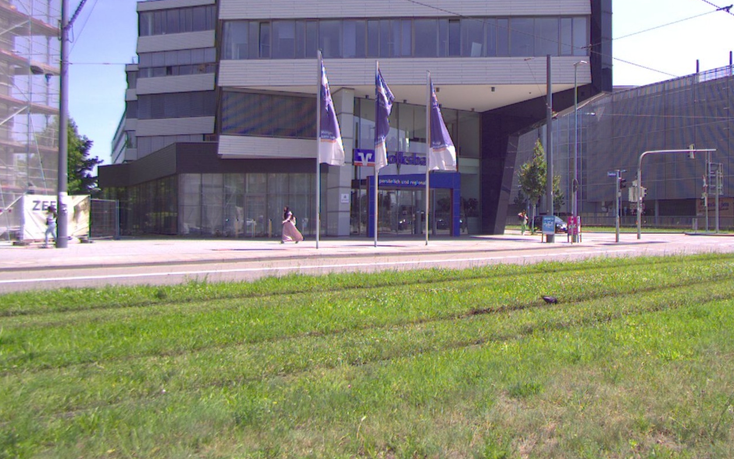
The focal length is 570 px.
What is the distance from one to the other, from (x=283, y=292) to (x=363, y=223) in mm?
23513

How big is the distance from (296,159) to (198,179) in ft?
20.8

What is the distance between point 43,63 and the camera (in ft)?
101

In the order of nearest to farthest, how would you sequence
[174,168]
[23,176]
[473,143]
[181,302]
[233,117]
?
[181,302]
[23,176]
[233,117]
[174,168]
[473,143]

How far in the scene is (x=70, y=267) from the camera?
14.5 metres

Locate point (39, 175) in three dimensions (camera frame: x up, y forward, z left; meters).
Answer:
(2.60, 29.76, 15.94)

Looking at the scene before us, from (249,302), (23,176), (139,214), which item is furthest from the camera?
(139,214)

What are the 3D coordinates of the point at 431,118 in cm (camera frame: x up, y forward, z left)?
(442, 2358, -271)

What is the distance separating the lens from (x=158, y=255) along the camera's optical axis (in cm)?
1647

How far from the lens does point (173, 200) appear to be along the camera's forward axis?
36.6 metres

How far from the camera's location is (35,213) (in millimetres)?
24877

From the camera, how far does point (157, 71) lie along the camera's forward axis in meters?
53.7

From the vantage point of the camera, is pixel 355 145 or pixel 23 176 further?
pixel 355 145

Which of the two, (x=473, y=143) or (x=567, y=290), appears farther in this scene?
(x=473, y=143)

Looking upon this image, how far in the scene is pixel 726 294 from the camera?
8.25 meters

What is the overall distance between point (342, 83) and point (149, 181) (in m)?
18.5

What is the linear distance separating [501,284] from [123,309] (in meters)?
6.18

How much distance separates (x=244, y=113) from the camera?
33705 mm

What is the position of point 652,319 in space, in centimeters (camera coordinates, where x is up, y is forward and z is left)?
(-105, 671, -348)

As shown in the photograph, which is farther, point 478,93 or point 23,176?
point 478,93

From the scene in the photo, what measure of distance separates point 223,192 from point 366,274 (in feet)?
85.3

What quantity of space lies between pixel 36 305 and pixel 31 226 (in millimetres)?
17935

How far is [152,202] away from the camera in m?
42.1
